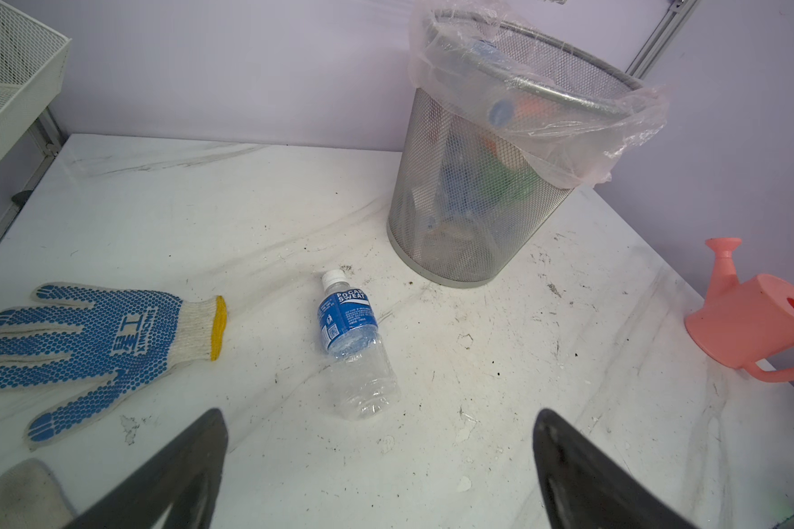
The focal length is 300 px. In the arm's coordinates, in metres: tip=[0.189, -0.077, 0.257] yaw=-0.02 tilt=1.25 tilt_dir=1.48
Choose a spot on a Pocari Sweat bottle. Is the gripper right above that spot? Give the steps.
Pocari Sweat bottle: at (350, 310)
Where the gripper would land: (319, 523)
Gap right in the image ≈ 0.006 m
Gap up in the image ≈ 0.164 m
Image right, in the arm's axes = (cos(yaw), sin(yaw)) = (cos(-0.02), sin(-0.02)) = (1.000, -0.020)
Image up, in the arm's axes = (-sin(yaw), cos(yaw)) = (0.020, 1.000)
Move = gap right * image right + gap up * image up = 0.006 * (1.000, -0.020) + 0.164 * (0.020, 1.000) = (0.009, 0.164) m
New position = tip + move = (0.189, -0.077) + (0.009, 0.164) = (0.198, 0.087) m
Distance to move = sqrt(0.009^2 + 0.164^2) = 0.164 m
Lined up (within 0.02 m)? 0.164 >= 0.02, so no
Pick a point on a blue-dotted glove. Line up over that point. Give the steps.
Blue-dotted glove: at (113, 335)
Where the gripper would land: (319, 523)
Gap right in the image ≈ -0.237 m
Gap up in the image ≈ 0.141 m
Image right, in the arm's axes = (cos(yaw), sin(yaw)) = (cos(-0.02), sin(-0.02)) = (1.000, -0.020)
Image up, in the arm's axes = (-sin(yaw), cos(yaw)) = (0.020, 1.000)
Move = gap right * image right + gap up * image up = -0.237 * (1.000, -0.020) + 0.141 * (0.020, 1.000) = (-0.234, 0.146) m
New position = tip + move = (0.189, -0.077) + (-0.234, 0.146) = (-0.045, 0.069) m
Distance to move = sqrt((-0.234)^2 + 0.146^2) = 0.276 m
Lined up before the move (within 0.02 m)? 0.276 >= 0.02, so no
